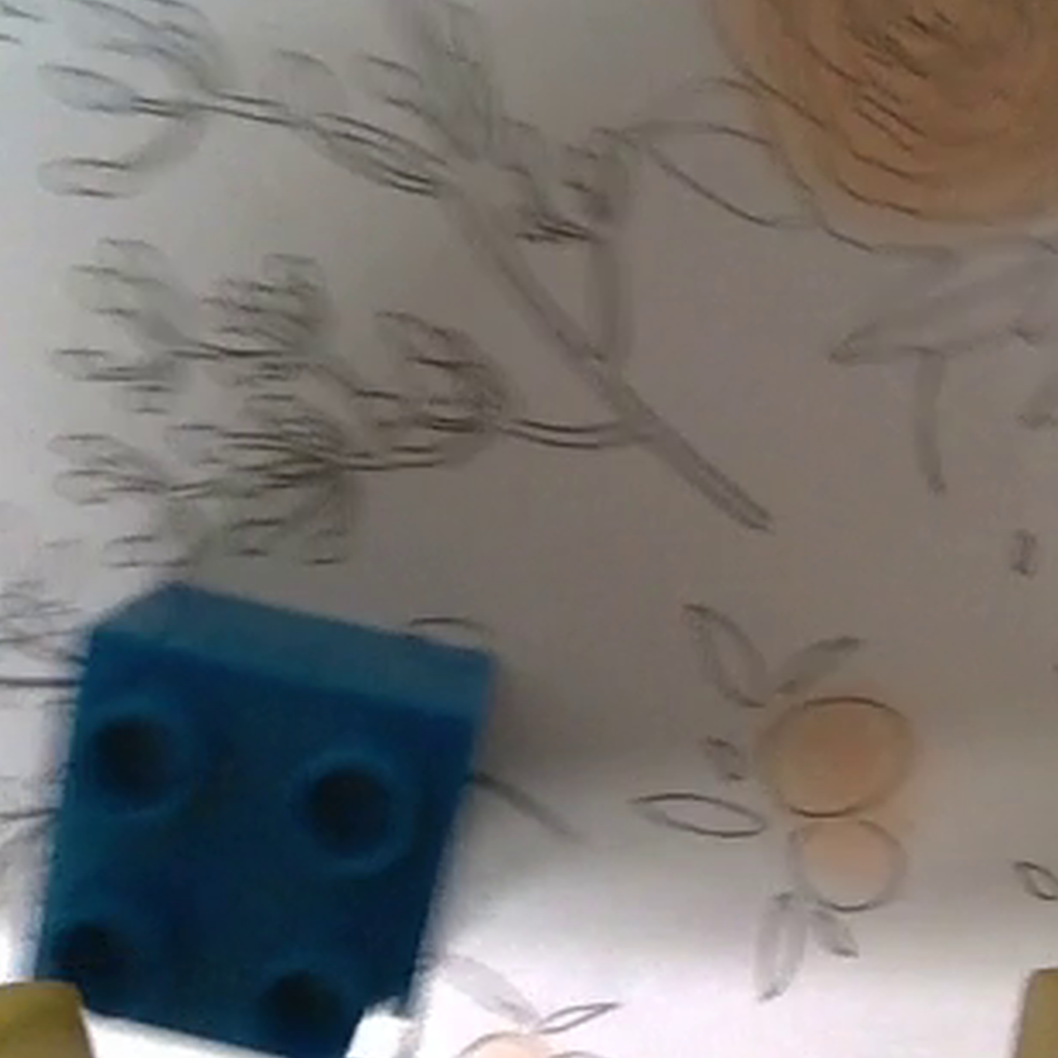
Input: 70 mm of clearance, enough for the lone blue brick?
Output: yep
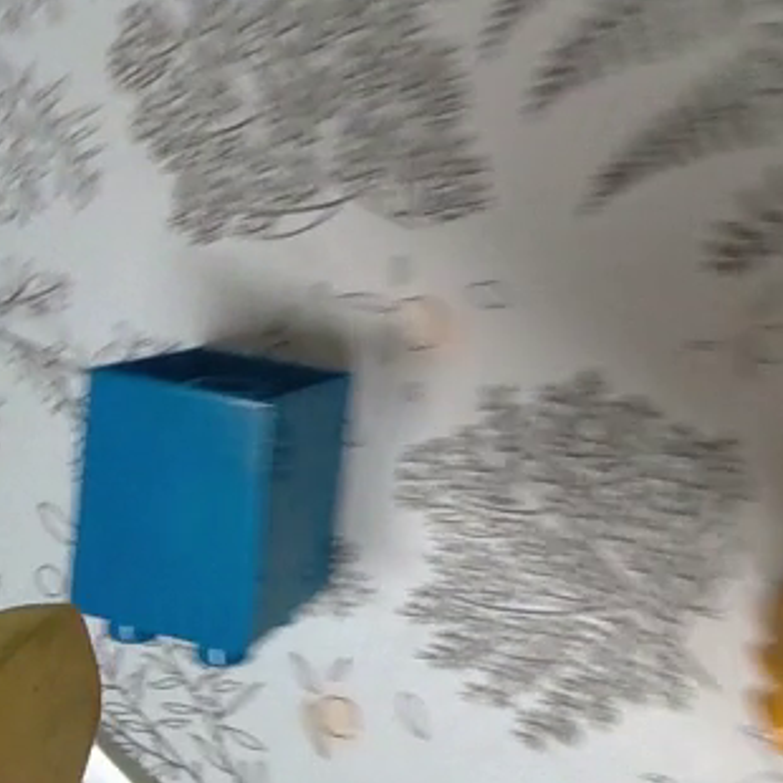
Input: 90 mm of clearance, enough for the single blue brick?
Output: yep
